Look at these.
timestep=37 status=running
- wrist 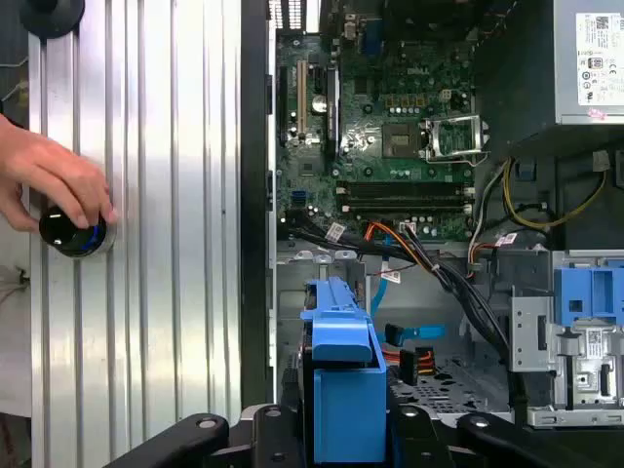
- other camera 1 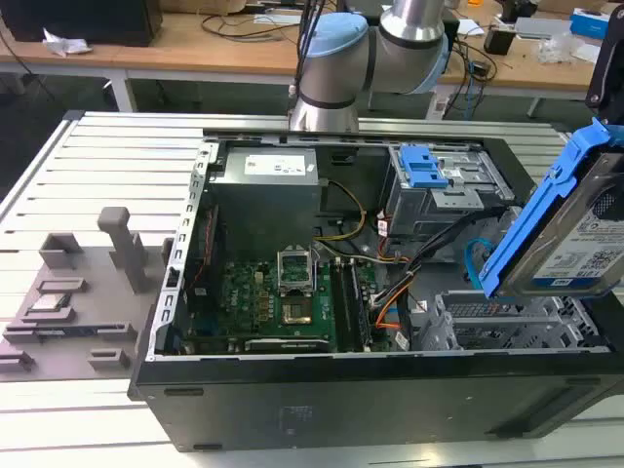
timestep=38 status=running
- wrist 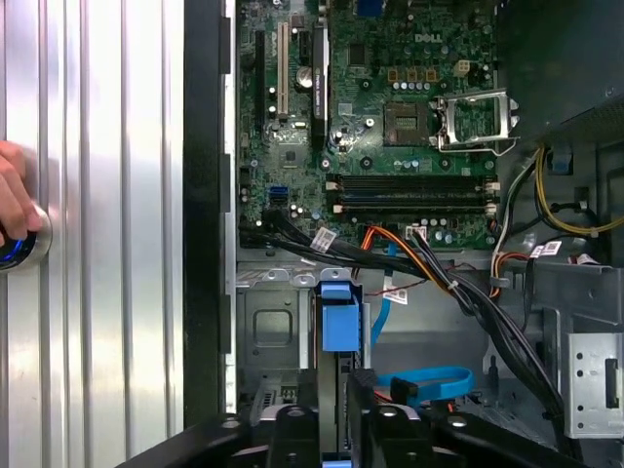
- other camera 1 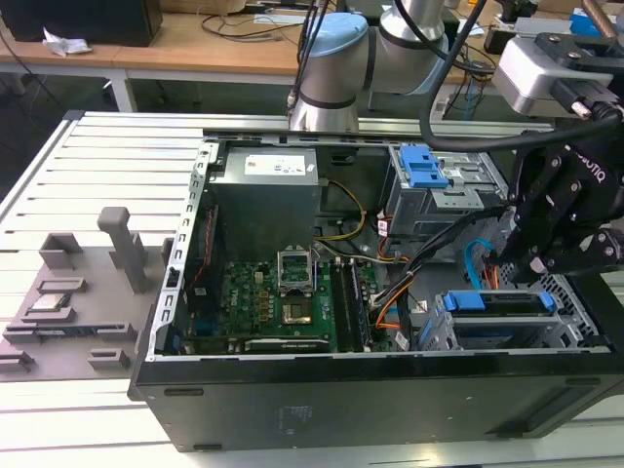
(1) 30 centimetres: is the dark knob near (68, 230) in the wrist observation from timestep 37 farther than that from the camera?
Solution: yes
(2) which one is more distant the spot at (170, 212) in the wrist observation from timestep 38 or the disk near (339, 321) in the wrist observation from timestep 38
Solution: the spot at (170, 212) in the wrist observation from timestep 38
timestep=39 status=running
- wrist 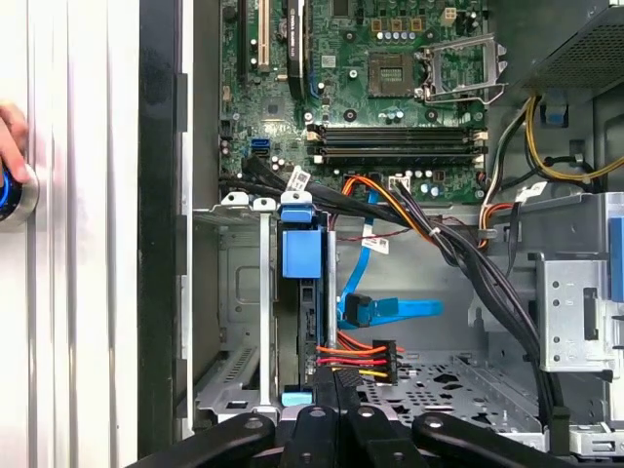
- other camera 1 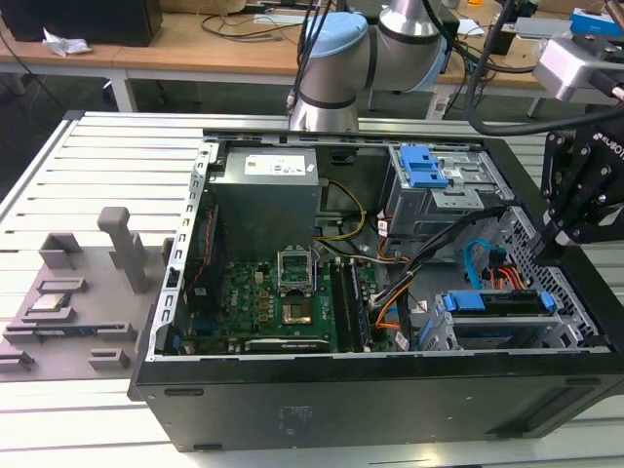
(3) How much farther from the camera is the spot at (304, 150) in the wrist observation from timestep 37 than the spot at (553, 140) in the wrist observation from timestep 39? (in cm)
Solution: 9 centimetres
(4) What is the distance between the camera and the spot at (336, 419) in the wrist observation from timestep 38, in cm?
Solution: about 22 centimetres
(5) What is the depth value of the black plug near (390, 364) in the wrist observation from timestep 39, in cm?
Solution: about 22 centimetres
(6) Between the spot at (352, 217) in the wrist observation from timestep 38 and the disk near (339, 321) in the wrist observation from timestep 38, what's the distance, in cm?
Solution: about 16 centimetres
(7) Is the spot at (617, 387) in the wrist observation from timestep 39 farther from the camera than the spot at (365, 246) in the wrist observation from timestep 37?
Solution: no
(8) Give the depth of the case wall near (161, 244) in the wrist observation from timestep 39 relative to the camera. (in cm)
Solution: about 20 centimetres
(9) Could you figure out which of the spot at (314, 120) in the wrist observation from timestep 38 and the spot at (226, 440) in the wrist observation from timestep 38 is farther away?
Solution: the spot at (314, 120) in the wrist observation from timestep 38
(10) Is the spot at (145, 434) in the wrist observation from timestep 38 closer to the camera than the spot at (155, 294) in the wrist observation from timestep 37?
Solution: yes
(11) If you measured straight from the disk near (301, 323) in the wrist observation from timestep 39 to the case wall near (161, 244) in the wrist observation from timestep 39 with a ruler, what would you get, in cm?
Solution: about 9 centimetres
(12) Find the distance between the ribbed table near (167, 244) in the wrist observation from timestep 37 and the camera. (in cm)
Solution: about 47 centimetres
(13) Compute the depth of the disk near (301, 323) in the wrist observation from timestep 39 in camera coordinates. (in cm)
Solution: about 22 centimetres
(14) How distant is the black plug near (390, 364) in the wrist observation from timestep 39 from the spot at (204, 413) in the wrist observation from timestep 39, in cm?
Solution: about 11 centimetres
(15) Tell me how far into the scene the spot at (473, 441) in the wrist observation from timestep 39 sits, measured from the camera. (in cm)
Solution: about 10 centimetres
